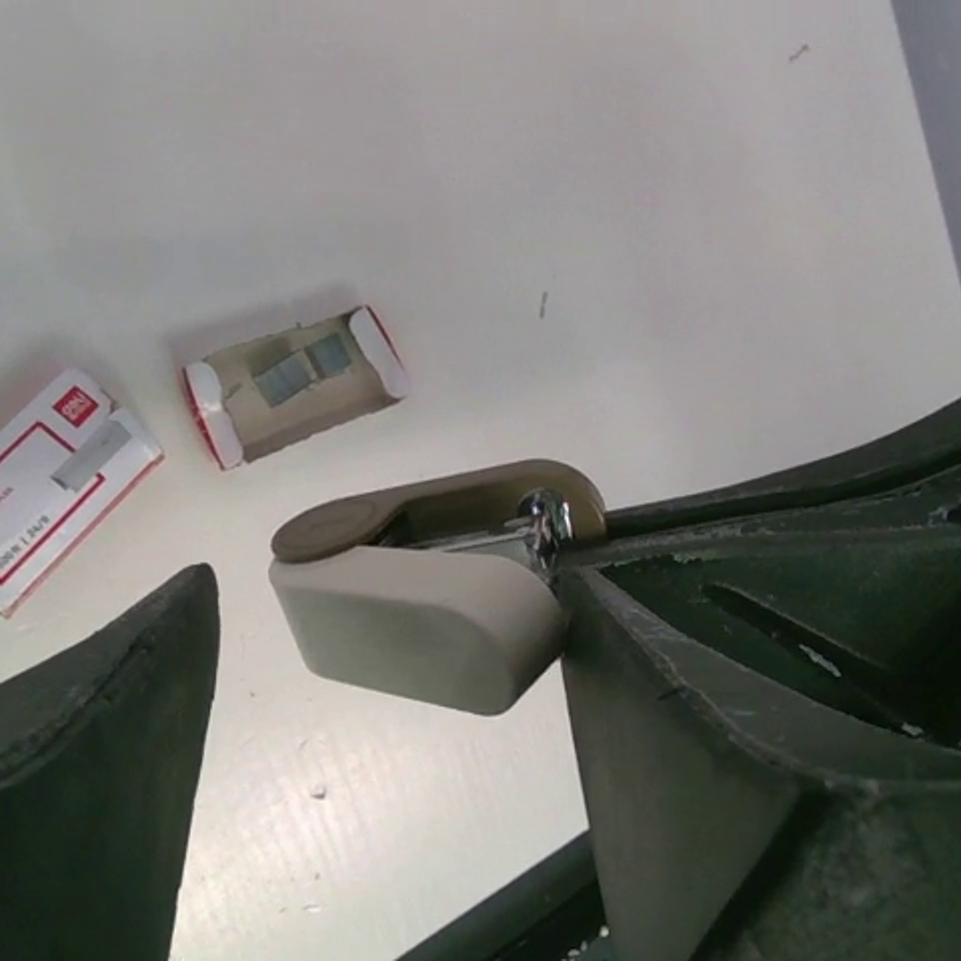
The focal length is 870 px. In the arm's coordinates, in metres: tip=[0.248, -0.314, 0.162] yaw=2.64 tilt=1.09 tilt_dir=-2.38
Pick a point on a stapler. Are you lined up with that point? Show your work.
Stapler: at (425, 621)
Spot straight below the gripper: (387, 587)
Error right in the picture ≈ 0.002 m
Error up in the picture ≈ -0.006 m
Picture right, in the arm's axes = (cos(yaw), sin(yaw)) = (cos(2.64), sin(2.64)) = (-0.877, 0.481)
Picture up, in the arm's axes = (-sin(yaw), cos(yaw)) = (-0.481, -0.877)
Move = error right * picture right + error up * picture up = 0.002 * (-0.877, 0.481) + (-0.006) * (-0.481, -0.877) = (0.001, 0.006) m
New position = tip + move = (0.248, -0.314) + (0.001, 0.006) = (0.249, -0.308) m
Distance to move = sqrt(0.001^2 + 0.006^2) = 0.006 m
Lined up (within 0.02 m)? 0.006 < 0.02, so yes
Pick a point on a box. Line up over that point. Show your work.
Box: at (31, 485)
Spot straight below the gripper: (387, 587)
Error right in the picture ≈ -0.040 m
Error up in the picture ≈ 0.031 m
Picture right, in the arm's axes = (cos(yaw), sin(yaw)) = (cos(2.64), sin(2.64)) = (-0.877, 0.481)
Picture up, in the arm's axes = (-sin(yaw), cos(yaw)) = (-0.481, -0.877)
Move = error right * picture right + error up * picture up = -0.040 * (-0.877, 0.481) + 0.031 * (-0.481, -0.877) = (0.020, -0.046) m
New position = tip + move = (0.248, -0.314) + (0.020, -0.046) = (0.268, -0.360) m
Distance to move = sqrt(0.020^2 + (-0.046)^2) = 0.050 m
Lined up already (within 0.02 m)? 0.050 >= 0.02, so no
